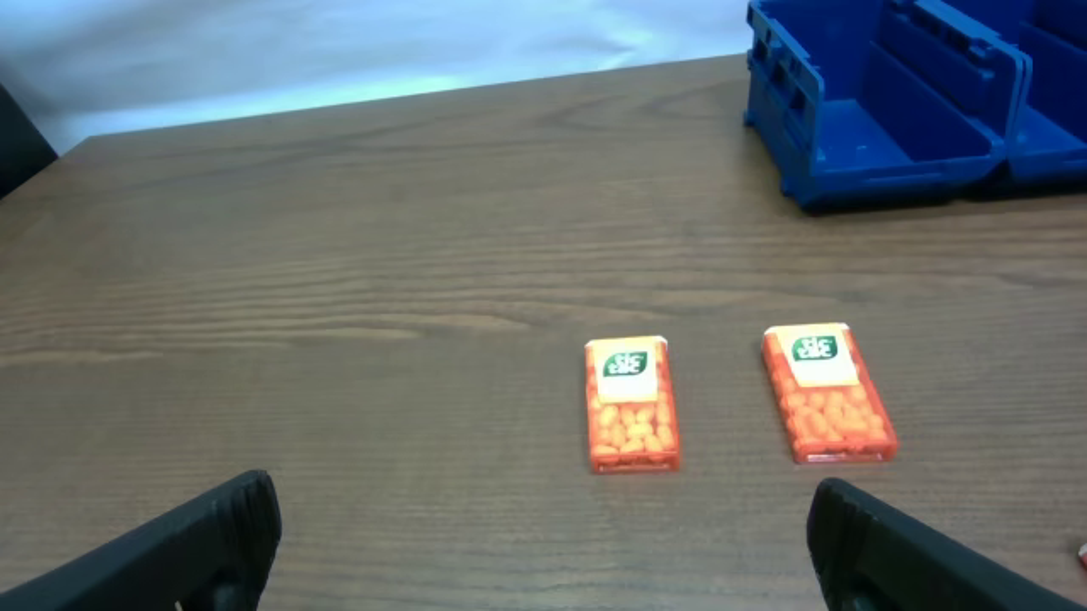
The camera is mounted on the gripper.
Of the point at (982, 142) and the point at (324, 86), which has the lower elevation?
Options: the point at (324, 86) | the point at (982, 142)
the point at (324, 86)

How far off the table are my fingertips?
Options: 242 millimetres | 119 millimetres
119 millimetres

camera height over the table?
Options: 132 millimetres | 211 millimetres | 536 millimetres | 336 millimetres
211 millimetres

